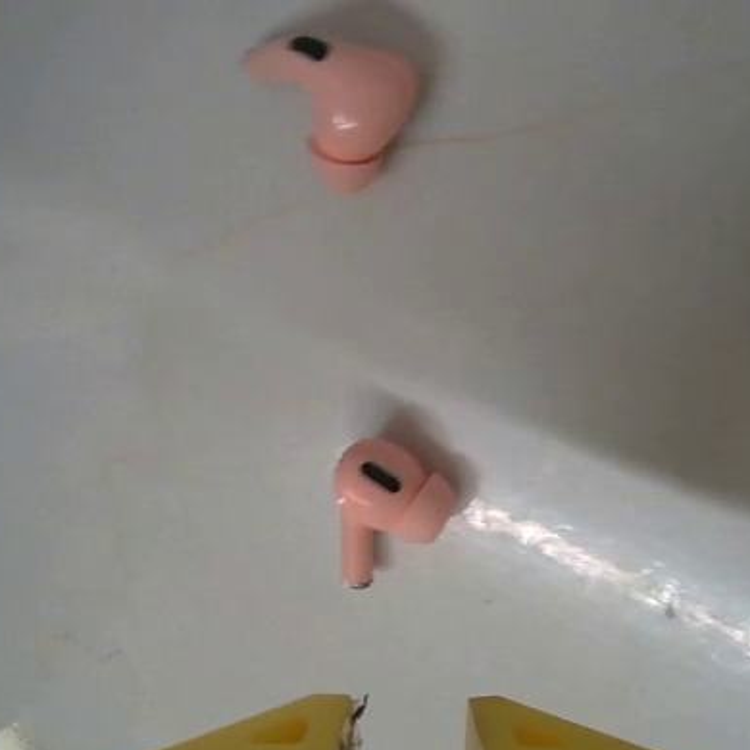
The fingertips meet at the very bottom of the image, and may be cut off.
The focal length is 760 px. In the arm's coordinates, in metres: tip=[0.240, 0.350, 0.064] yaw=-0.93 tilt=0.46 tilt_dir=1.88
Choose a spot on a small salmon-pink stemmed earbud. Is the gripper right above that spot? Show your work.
Small salmon-pink stemmed earbud: at (385, 489)
Spot straight below the gripper: (529, 566)
Offset right in the image ≈ -0.022 m
Offset up in the image ≈ 0.016 m
Image right, in the arm's axes = (cos(yaw), sin(yaw)) = (cos(-0.93), sin(-0.93)) = (0.598, -0.802)
Image up, in the arm's axes = (-sin(yaw), cos(yaw)) = (0.802, 0.598)
Move = offset right × image right + offset up × image up = -0.022 × (0.598, -0.802) + 0.016 × (0.802, 0.598) = (0.000, 0.027) m
Goal = tip + move = (0.240, 0.350) + (0.000, 0.027) = (0.240, 0.377) m
Distance to move = √(0.000² + 0.027²) = 0.027 m
Lined up (within 0.02 m)? 0.027 ≥ 0.02, so no
